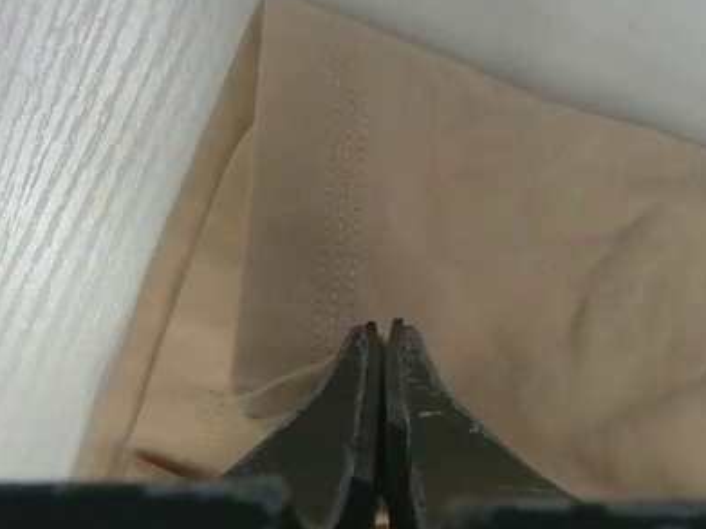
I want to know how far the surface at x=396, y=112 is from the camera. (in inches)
7.3 in
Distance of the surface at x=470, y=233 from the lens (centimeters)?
19.8 cm
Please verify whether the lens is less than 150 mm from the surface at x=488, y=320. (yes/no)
No
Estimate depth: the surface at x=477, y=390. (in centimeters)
21.1 cm
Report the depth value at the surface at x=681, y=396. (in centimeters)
22.2 cm
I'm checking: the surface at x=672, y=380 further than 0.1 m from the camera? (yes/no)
Yes
